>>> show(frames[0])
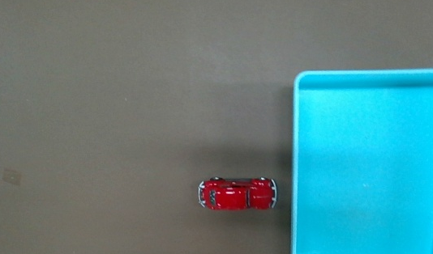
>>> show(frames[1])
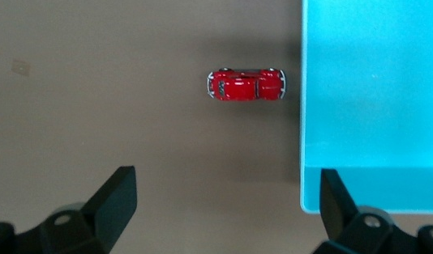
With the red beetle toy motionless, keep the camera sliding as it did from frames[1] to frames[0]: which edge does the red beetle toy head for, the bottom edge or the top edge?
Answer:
the bottom edge
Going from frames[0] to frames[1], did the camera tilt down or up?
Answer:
down
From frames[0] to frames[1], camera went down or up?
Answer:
down
